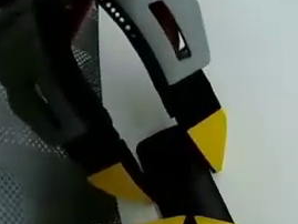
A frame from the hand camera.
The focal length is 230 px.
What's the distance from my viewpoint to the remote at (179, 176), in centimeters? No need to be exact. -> 13 centimeters
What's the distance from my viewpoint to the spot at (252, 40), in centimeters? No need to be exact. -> 16 centimeters
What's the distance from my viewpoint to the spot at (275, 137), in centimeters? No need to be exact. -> 13 centimeters
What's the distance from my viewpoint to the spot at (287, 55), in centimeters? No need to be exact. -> 15 centimeters
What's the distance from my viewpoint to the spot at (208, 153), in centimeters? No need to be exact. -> 12 centimeters
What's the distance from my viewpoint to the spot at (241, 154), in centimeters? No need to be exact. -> 14 centimeters
